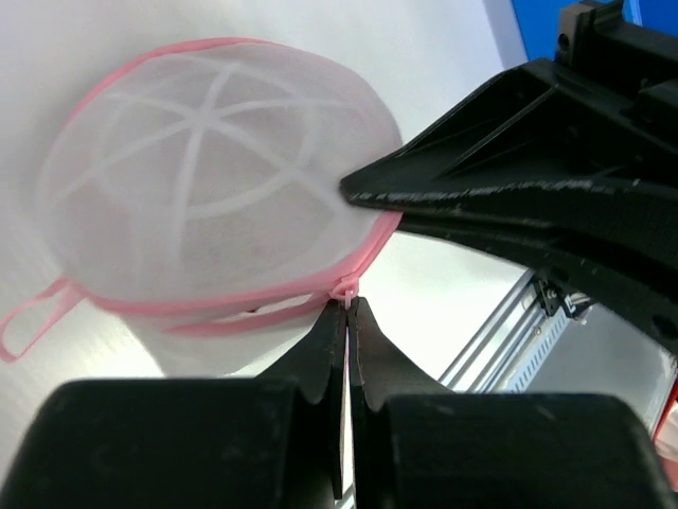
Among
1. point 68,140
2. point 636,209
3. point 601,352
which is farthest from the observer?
point 601,352

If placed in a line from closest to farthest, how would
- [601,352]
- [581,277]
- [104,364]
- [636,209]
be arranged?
1. [636,209]
2. [581,277]
3. [104,364]
4. [601,352]

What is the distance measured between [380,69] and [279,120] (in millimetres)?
220

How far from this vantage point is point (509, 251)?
0.14 metres

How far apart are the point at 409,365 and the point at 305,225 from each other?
7.8 centimetres

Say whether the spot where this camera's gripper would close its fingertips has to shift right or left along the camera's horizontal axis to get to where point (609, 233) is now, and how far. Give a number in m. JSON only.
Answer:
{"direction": "right", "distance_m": 0.072}

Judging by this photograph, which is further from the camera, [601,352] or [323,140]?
[601,352]

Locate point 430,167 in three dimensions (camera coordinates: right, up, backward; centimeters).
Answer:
(3.1, 3.2, -15.0)

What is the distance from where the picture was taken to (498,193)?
12.7cm

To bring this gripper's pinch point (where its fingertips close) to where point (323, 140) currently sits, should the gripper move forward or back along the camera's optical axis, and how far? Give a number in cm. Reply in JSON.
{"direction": "forward", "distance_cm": 2.5}

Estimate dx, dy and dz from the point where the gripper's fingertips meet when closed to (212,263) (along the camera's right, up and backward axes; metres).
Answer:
(-0.050, 0.016, -0.005)

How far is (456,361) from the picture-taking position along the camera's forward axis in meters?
0.45

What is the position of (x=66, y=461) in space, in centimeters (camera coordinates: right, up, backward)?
(-2.1, -1.5, -3.1)

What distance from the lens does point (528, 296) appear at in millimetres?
539

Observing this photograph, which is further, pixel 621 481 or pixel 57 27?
pixel 57 27

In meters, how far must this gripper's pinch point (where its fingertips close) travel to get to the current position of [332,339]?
0.05

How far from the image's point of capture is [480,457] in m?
0.03

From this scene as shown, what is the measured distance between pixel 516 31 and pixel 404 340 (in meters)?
0.40

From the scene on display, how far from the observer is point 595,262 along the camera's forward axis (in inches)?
4.86

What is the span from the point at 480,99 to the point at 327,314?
101 mm

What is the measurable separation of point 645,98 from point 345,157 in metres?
0.10

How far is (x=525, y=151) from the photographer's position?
14.0 centimetres

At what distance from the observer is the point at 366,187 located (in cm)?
15.3

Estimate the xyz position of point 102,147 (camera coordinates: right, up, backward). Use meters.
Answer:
(-0.120, 0.053, -0.202)

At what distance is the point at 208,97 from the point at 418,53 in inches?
10.39

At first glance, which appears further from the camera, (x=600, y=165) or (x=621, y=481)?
(x=600, y=165)

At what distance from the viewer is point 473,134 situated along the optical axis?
0.519 ft
